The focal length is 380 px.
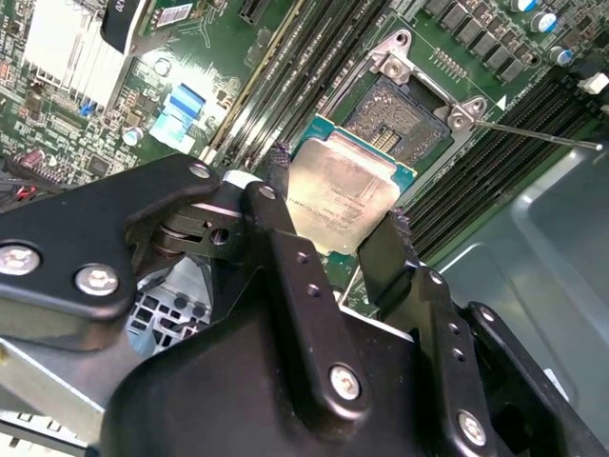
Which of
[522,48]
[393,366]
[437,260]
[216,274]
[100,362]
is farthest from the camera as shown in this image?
[437,260]

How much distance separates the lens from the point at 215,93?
20.5cm

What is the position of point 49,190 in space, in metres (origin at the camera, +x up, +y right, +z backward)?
(0.022, -0.159, -0.234)

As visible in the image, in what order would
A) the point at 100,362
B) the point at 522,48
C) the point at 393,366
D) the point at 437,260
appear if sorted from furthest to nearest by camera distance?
1. the point at 437,260
2. the point at 522,48
3. the point at 393,366
4. the point at 100,362

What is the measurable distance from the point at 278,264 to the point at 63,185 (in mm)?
217

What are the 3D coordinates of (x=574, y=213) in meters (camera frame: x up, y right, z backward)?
(0.007, 0.144, -0.198)

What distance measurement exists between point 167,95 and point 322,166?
0.12 m

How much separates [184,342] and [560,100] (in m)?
0.22

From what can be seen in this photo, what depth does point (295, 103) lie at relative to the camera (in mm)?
204

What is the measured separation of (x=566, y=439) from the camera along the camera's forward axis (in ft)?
0.26

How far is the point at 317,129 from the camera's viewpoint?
0.14 meters

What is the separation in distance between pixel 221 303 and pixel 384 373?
0.04m

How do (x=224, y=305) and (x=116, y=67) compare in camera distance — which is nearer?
(x=224, y=305)

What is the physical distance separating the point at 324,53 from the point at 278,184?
3.92 inches

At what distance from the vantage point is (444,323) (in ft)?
0.31

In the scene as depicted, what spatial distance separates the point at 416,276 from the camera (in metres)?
0.12

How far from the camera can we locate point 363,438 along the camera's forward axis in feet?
0.20

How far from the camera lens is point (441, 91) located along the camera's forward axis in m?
0.20

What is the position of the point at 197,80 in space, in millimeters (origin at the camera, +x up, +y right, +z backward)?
(78, -56, -202)

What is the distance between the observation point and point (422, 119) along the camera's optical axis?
206 mm

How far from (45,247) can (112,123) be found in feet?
0.59

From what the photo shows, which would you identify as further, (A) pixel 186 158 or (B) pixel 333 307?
(A) pixel 186 158
